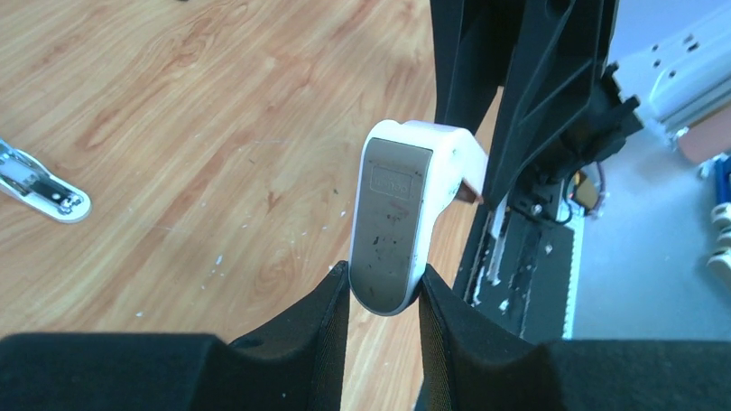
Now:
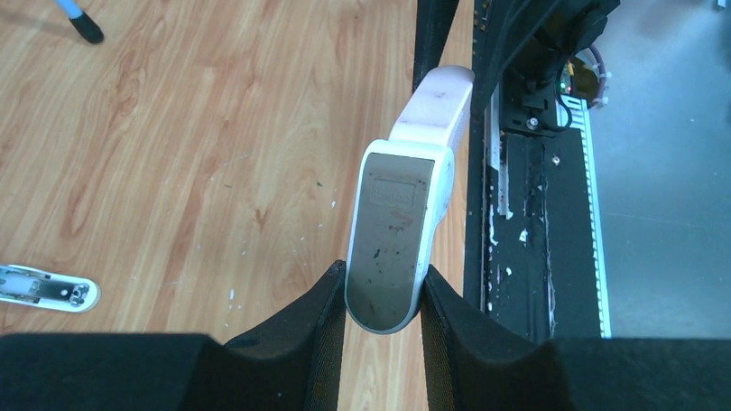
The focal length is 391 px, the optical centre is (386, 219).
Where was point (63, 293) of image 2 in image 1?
[55, 196]
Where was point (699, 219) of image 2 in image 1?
hidden
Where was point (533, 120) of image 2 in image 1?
[538, 207]
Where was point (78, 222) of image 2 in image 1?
[97, 139]
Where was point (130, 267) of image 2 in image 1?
[130, 198]
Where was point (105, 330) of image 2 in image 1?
[79, 248]
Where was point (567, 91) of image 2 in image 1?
[569, 196]
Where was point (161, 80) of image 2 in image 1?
[225, 51]
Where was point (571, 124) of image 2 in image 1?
[569, 222]
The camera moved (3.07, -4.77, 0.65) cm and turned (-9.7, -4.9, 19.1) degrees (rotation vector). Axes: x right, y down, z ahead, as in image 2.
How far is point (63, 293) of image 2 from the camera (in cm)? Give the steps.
In image 1: (55, 196)
Lens distortion: small
Corrected for the turn = (55, 196) rotated by (9.7, 4.9, -19.1) degrees = (107, 232)
Disparity in y = 232 - 293 = -61 px
Pixels from centre = 232 - 219 = 13 px
Depth = (focal length · move down - pixels from centre · move ahead) / disparity = (391 · (-4.77) - 13 · 0.65) / (-61) = (-1865.07 - 8.45) / (-61) = -1873.52 / (-61) = 30.7 cm
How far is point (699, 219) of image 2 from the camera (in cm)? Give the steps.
In image 1: hidden, so can't triangulate
Estimated depth ≈ 46.0 cm
